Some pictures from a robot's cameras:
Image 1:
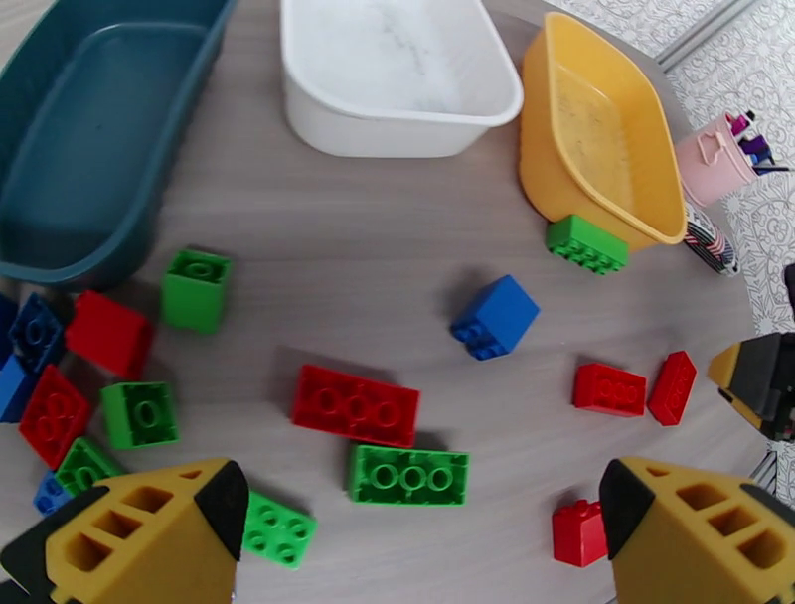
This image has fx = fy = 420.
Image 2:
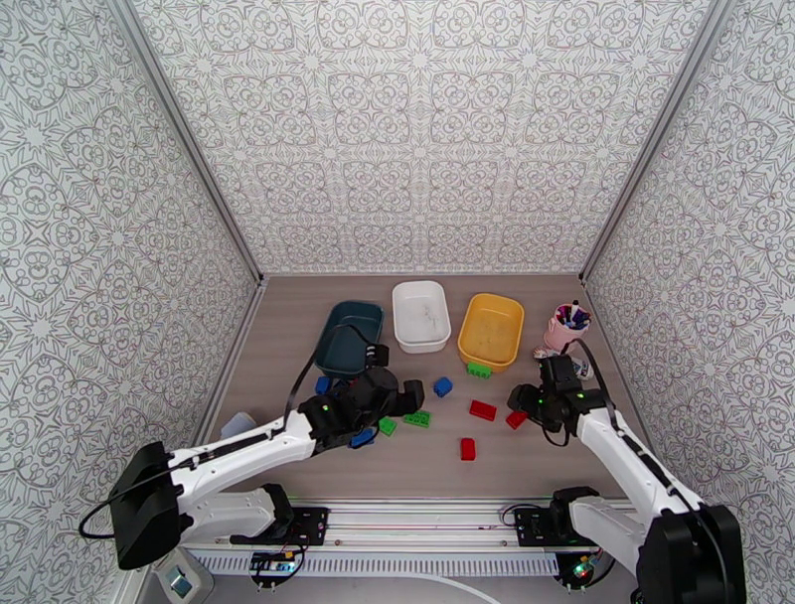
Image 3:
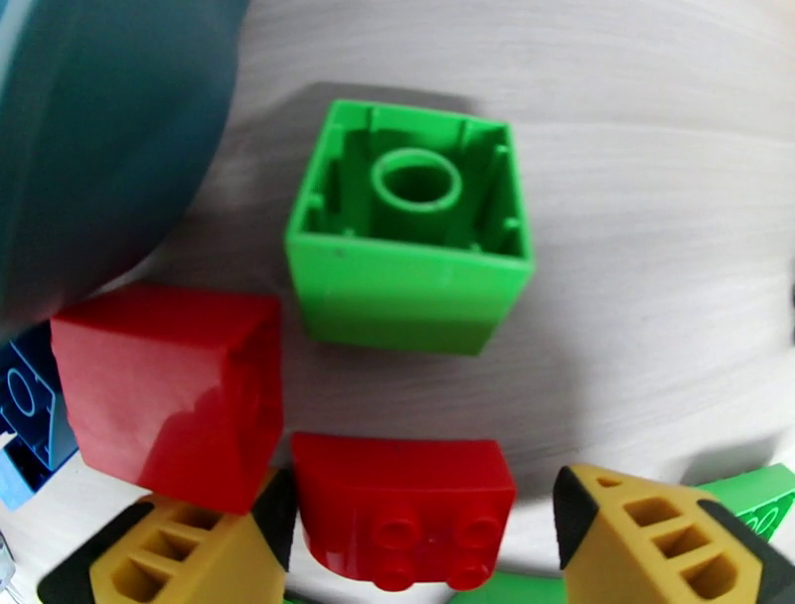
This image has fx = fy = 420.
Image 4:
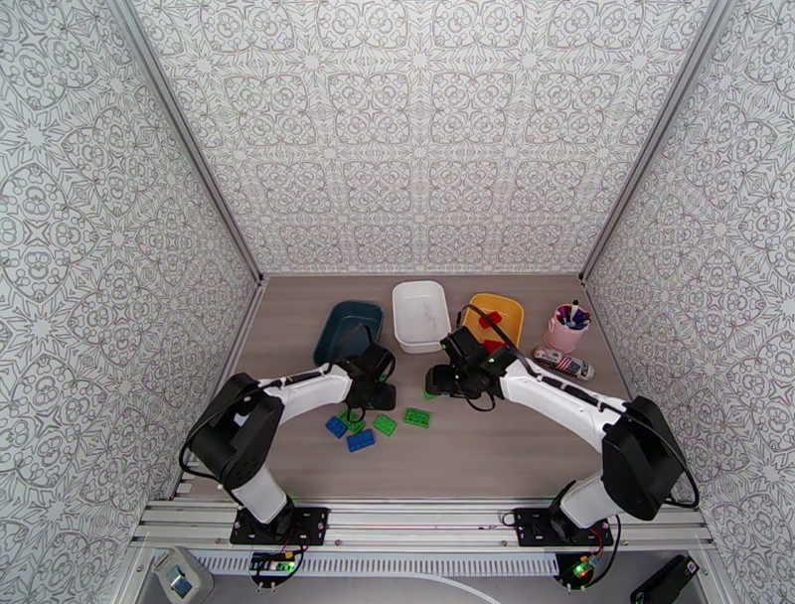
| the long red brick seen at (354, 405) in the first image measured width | 32 mm |
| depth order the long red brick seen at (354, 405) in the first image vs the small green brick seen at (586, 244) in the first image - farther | The small green brick |
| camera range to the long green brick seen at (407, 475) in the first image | 214 mm |
